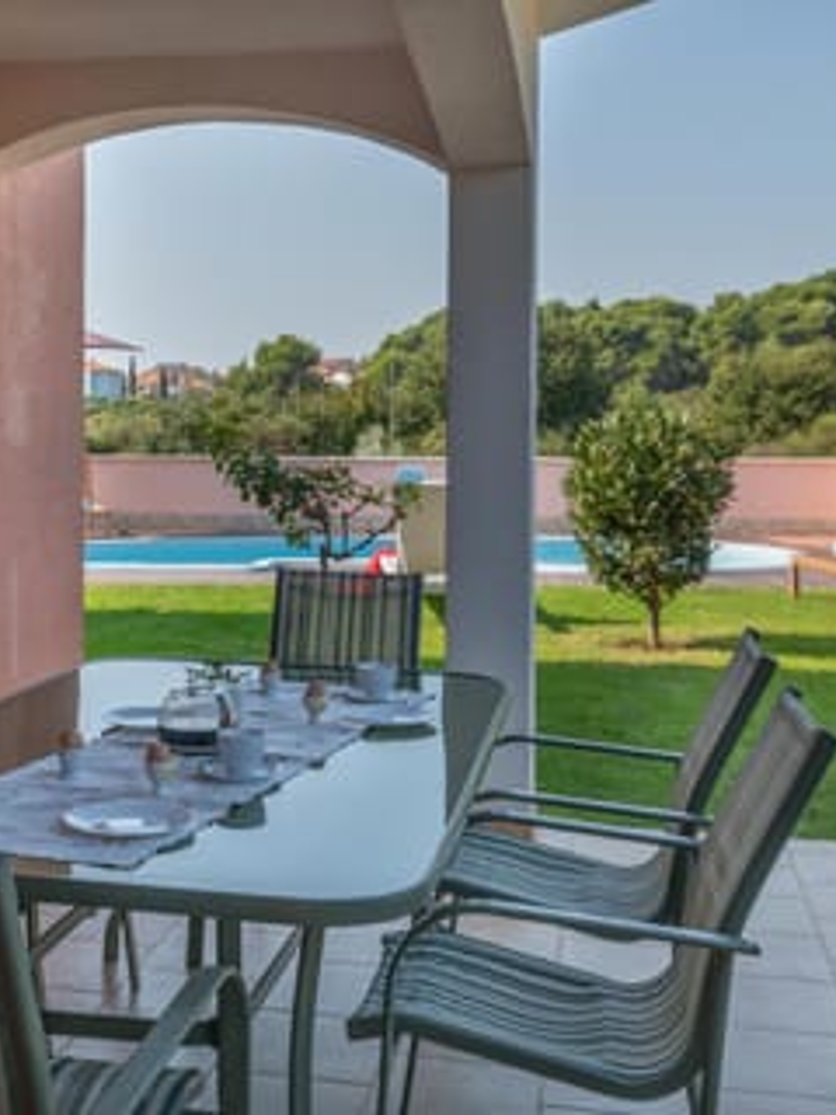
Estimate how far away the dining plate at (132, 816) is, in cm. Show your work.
Opposite edges: (60, 817), (188, 817)
Real span ≈ 19.4 cm
Apparent span = 188 - 60 = 128 px
Focal length ≈ 1540 px
Depth = focal length * real span / apparent span = 1540 * 19.4 / 128 = 233.4 cm
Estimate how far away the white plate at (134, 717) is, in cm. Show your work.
Opposite edges: (104, 717), (158, 717)
Real span ≈ 11.2 cm
Apparent span = 158 - 104 = 54 px
Depth = focal length * real span / apparent span = 1540 * 11.2 / 54 = 319.4 cm
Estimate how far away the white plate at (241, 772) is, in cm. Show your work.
Opposite edges: (198, 770), (275, 771)
Real span ≈ 13.2 cm
Apparent span = sqrt((275 - 198)^2 + (771 - 770)^2) = 77 px
Depth = focal length * real span / apparent span = 1540 * 13.2 / 77 = 264.0 cm
